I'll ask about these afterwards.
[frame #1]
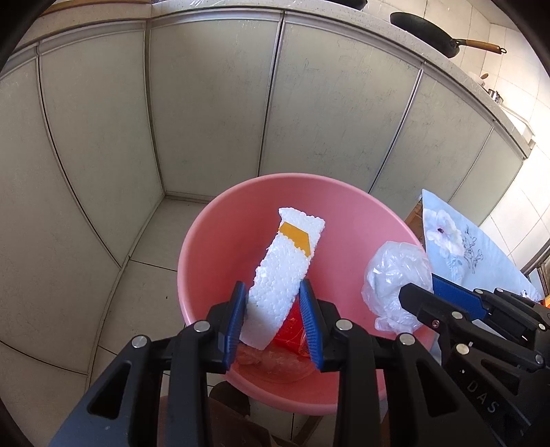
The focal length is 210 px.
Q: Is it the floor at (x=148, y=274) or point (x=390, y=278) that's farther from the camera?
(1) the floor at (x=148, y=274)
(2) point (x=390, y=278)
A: 1
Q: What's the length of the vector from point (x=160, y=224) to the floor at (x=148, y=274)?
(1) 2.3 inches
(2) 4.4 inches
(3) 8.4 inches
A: 3
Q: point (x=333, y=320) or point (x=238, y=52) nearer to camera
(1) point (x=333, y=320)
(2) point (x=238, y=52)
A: 1
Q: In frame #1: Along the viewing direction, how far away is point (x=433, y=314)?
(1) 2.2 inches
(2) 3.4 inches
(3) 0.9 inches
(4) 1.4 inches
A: 2
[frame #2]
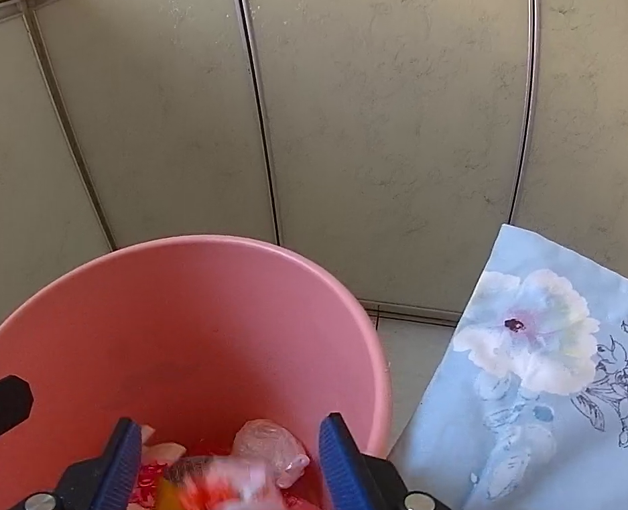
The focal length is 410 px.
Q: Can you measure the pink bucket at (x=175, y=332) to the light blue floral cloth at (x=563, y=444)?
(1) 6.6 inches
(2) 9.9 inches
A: 2
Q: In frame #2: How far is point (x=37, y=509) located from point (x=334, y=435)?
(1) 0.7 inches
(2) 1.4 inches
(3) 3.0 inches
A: 3
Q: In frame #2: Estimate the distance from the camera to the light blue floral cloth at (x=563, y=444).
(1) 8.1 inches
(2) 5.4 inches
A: 2
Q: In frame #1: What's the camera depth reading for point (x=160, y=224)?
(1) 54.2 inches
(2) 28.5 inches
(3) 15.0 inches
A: 2
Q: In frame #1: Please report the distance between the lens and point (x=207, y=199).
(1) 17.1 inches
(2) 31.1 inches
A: 2
